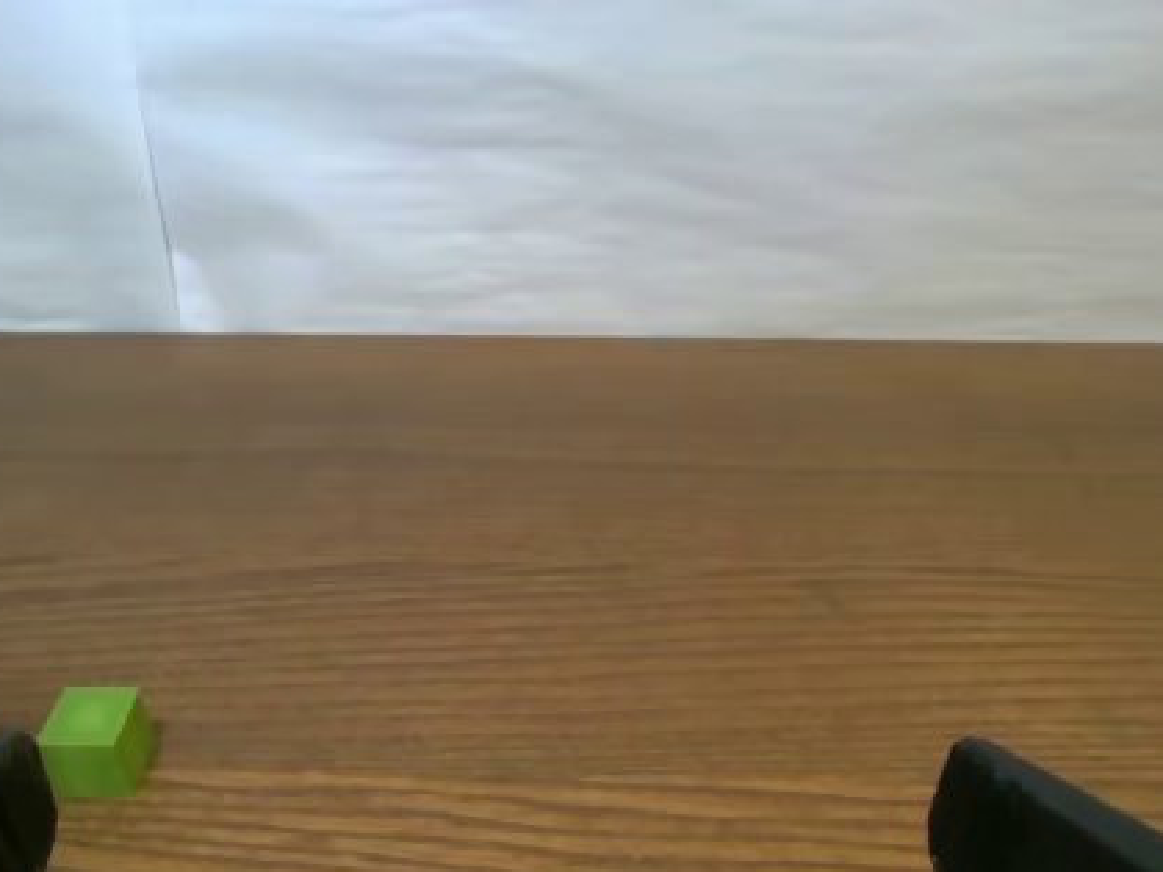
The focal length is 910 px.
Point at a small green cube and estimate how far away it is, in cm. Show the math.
Pixel: (98, 737)
Edge pixels: (95, 687), (95, 795)
Size in pixels = 795 - 687 = 108 px
True size ~ 3.5 cm
Depth = focal length * true size / size in pixels = 910 * 3.5 / 108 = 29.5 cm
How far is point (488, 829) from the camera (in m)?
0.292
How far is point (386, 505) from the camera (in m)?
0.453
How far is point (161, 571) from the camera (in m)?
0.410
